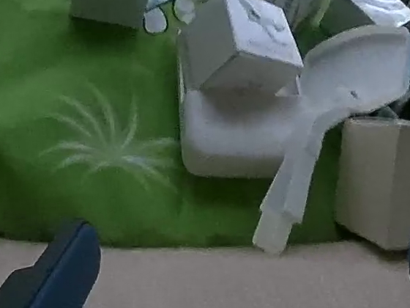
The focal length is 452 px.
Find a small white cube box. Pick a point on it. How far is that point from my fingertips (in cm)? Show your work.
Where the fingertips would meet: at (251, 216), depth ≈ 13.1 cm
Small white cube box: at (247, 39), depth ≈ 19.2 cm
Ahead = object depth - fingertip depth = 19.2 - 13.1 = 6.1 cm
Right of the fingertips ≈ -0.2 cm
Down from the fingertips ≈ -6.0 cm
Distance = √(ahead² + right² + down²) = √(6.1² + (-0.2)² + (-6.0)²) = 8.6 cm
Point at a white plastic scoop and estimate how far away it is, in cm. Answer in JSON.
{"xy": [332, 91], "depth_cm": 22.6}
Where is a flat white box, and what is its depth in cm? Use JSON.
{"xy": [233, 136], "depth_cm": 19.4}
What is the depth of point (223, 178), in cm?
20.6
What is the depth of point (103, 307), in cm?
12.8
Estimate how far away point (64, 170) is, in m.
0.178
